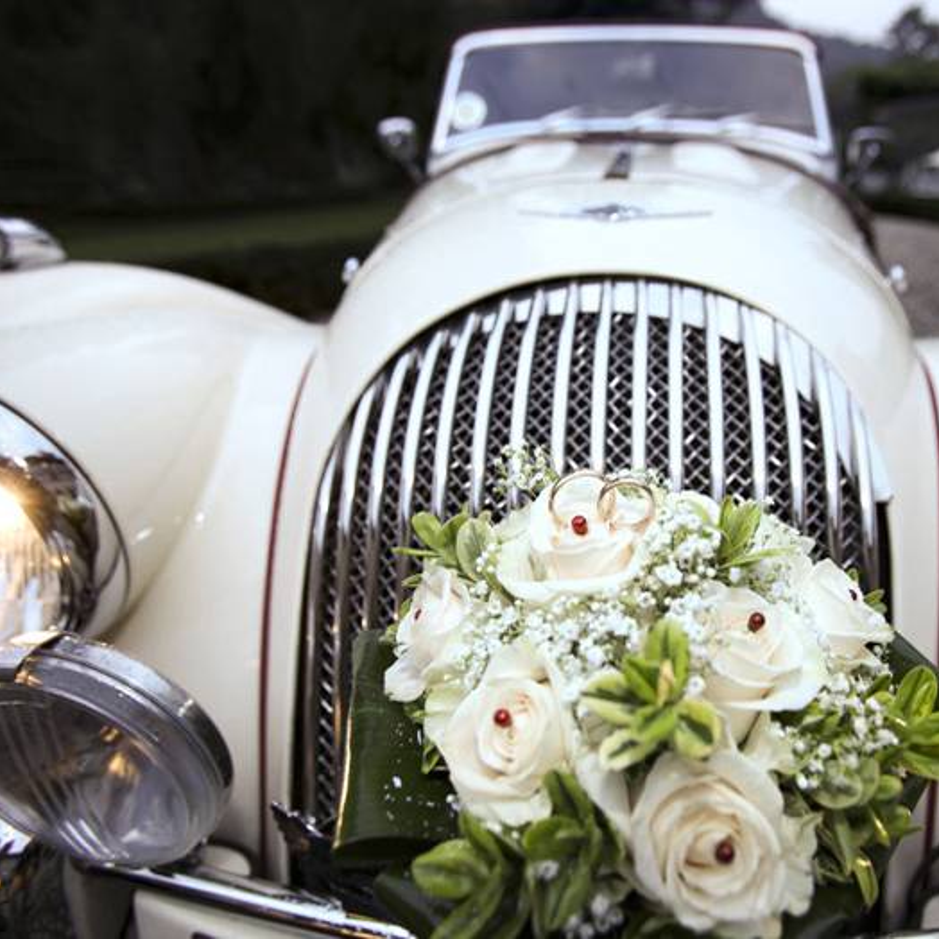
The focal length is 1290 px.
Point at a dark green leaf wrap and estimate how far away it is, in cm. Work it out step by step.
Pixel: (386, 775)
Endpoints: (370, 629), (395, 862)
Size in pixels = √((395 − 370)² + (862 − 629)²) = 234 px
Physical size ≈ 10.3 cm
Depth = focal length × physical size ÷ size in pixels = 1290 × 10.3 ÷ 234 = 56.8 cm
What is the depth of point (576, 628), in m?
0.538
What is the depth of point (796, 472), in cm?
72.8
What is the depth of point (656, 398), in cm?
75.0
